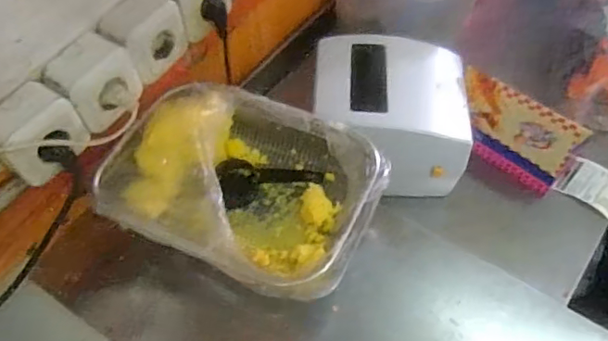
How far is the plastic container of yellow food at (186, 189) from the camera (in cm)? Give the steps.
Edges: (131, 127), (360, 240)
Physical size ≈ 29.9 cm
Size in pixels = sqrt((360 - 131)^2 + (240 - 127)^2) = 255 px
Focal length ≈ 550 px
Depth = focal length * physical size / size in pixels = 550 * 29.9 / 255 = 64.5 cm
